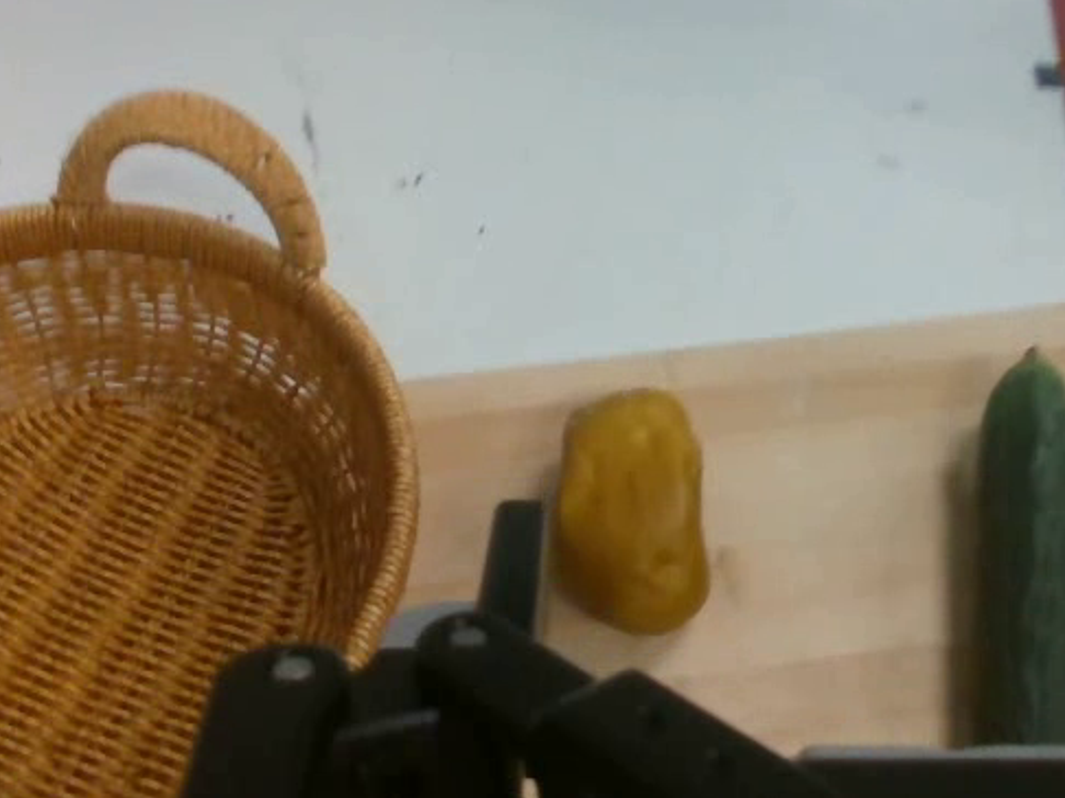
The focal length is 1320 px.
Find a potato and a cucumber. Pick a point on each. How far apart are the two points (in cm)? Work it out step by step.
Potato: at (634, 511), depth: about 45.8 cm
Cucumber: at (1031, 544), depth: about 46.7 cm
Offset in the image plane: about 14.0 cm
Depth offset = 46.7 - 45.8 = 0.9 cm
Distance = sqrt(offset in the image plane^2 + depth offset^2) = sqrt(14.0^2 + 0.9^2) = 14.0 cm
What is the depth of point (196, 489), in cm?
51.1
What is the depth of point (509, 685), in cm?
12.4
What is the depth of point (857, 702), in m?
0.469
